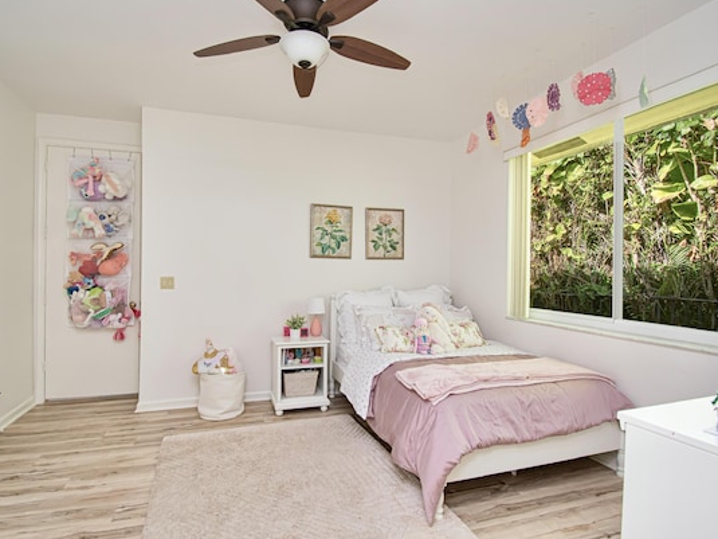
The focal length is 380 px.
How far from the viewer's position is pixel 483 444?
1992 millimetres

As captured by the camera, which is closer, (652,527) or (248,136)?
(652,527)

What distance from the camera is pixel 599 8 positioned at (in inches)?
85.9

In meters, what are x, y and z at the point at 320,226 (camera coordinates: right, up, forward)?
(-0.41, 0.44, 3.83)

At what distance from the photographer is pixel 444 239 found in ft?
14.3

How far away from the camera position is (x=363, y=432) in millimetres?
2998

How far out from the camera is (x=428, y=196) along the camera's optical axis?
4.30m

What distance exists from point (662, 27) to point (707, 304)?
5.38 feet

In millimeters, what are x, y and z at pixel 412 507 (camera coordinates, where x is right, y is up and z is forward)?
(277, -1263, 2034)

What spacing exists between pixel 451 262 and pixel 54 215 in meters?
4.09

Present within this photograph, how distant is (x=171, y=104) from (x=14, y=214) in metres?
1.62

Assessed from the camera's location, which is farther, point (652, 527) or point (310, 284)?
point (310, 284)

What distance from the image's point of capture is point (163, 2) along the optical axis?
1959mm

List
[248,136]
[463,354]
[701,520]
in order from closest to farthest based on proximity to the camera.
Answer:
1. [701,520]
2. [463,354]
3. [248,136]

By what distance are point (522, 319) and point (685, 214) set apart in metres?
1.35

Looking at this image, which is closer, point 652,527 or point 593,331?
point 652,527

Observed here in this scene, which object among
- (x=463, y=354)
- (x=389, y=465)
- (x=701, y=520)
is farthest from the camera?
(x=463, y=354)

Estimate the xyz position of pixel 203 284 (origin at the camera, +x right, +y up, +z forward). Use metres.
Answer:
(-1.48, -0.14, 3.46)

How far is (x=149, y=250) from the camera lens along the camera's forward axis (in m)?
3.29

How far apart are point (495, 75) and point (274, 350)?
289 cm

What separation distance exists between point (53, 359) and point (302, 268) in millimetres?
2528

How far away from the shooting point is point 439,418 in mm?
2005

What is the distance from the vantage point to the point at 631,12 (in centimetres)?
223
